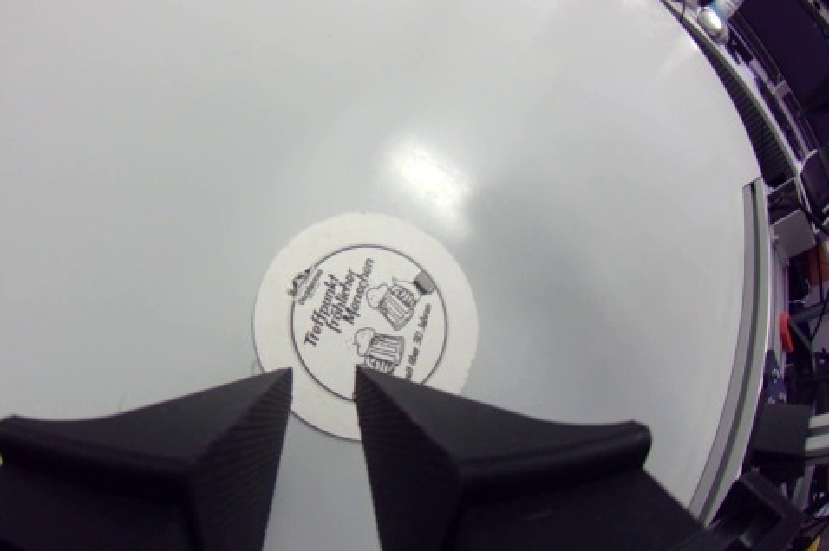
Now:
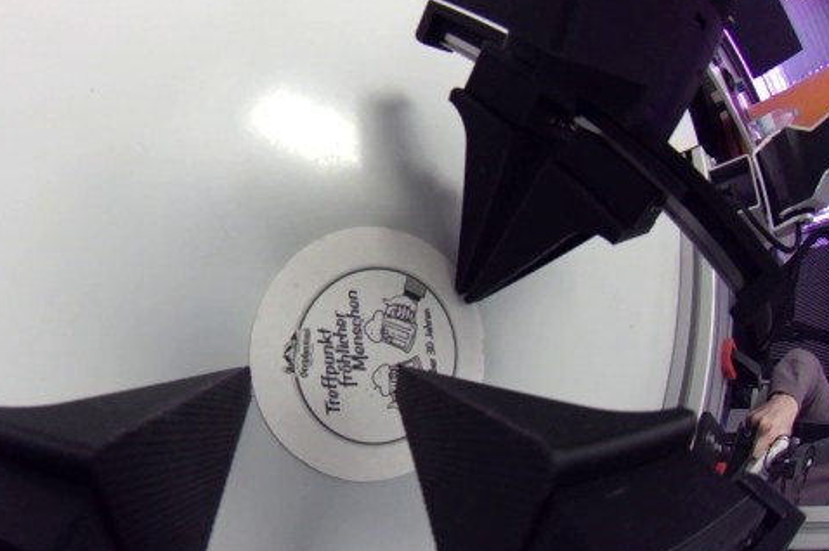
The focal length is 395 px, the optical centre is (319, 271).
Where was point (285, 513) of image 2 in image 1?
[506, 248]
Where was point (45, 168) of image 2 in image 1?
[374, 32]
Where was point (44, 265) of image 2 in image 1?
[373, 69]
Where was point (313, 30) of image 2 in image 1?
[515, 28]
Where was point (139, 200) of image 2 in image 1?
[434, 63]
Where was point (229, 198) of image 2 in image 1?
[482, 80]
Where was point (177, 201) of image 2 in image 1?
[455, 71]
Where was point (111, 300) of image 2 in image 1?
[417, 96]
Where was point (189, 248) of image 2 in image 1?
[462, 91]
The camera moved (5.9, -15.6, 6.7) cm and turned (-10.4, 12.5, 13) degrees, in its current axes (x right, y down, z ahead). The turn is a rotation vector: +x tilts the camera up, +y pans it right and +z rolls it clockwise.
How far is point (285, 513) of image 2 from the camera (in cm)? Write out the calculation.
Match in image 1: (506, 248)
Lens distortion: too large to triangulate
Depth by eye ≈ 13.0 cm
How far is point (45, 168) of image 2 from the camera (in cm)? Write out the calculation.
Match in image 1: (374, 32)
Lens distortion: too large to triangulate
Depth by eye ≈ 12.6 cm
